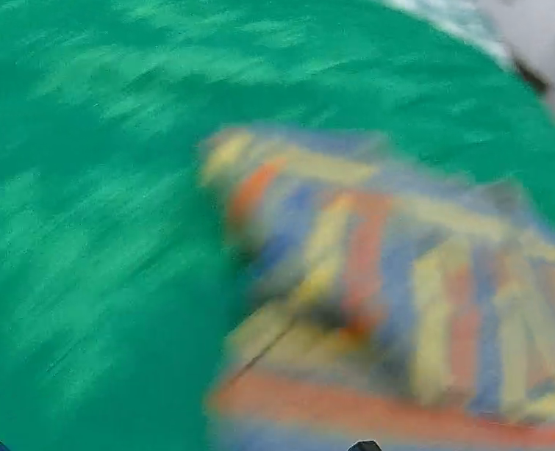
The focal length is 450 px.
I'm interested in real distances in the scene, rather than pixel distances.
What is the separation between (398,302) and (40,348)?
0.20 m

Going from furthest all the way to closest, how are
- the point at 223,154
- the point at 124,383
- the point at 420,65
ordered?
the point at 420,65 → the point at 223,154 → the point at 124,383

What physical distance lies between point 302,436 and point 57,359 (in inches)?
4.40

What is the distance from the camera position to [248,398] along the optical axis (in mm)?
184

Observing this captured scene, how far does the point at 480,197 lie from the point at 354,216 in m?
0.18

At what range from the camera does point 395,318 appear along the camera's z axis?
25.3cm

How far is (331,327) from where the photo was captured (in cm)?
22.8

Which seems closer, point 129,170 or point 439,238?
point 129,170

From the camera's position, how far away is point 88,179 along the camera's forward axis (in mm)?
245

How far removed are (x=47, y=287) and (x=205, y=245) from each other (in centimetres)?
8.7

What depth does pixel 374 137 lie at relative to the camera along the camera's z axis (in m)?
0.40

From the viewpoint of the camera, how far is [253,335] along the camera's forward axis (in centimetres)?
20.7

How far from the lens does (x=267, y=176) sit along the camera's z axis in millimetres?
299

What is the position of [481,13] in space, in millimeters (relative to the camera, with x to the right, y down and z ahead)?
(732, -752, 1339)

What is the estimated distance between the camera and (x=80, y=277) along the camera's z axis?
0.652ft

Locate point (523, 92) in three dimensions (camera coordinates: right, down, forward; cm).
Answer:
(56.2, -31.9, 88.8)

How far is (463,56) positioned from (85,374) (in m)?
0.94

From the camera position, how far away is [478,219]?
383 mm

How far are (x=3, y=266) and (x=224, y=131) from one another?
7.30 inches

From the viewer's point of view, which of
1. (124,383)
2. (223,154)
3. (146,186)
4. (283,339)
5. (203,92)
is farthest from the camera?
(203,92)

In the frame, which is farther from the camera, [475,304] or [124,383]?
[475,304]

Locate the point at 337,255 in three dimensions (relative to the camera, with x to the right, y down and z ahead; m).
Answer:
(0.035, 0.017, 0.265)
